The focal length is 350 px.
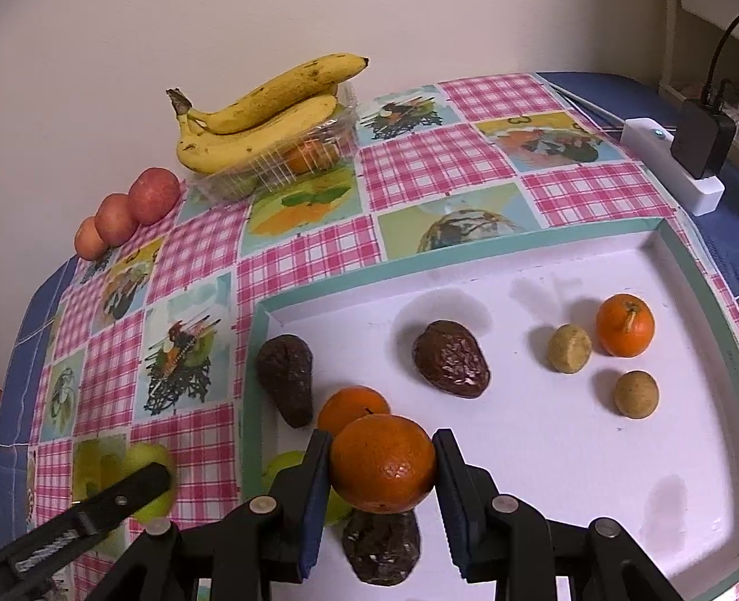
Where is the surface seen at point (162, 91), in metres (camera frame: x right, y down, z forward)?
(-0.287, -0.305, 0.362)

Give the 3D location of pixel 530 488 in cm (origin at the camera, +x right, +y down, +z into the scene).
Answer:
(8.3, 9.4, 14.6)

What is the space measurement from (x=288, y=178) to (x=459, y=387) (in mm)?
280

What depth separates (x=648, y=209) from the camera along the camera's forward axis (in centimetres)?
21.0

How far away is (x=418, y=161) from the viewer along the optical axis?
0.306m

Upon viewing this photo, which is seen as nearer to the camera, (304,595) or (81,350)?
(304,595)

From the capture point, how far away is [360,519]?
13.8cm

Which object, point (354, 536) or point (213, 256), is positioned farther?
point (213, 256)

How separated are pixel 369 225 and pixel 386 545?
0.721 feet

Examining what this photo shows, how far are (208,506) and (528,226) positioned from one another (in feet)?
0.984

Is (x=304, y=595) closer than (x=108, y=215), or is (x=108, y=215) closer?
(x=304, y=595)

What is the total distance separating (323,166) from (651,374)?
0.332 metres

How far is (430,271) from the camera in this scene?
0.722 feet

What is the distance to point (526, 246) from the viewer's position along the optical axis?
205 millimetres

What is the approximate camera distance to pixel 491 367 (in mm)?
188

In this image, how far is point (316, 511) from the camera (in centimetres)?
8.6

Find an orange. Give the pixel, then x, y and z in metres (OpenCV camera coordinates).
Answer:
[382,463], at (0.004, 0.049, 0.099)

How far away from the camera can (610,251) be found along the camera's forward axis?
0.204m
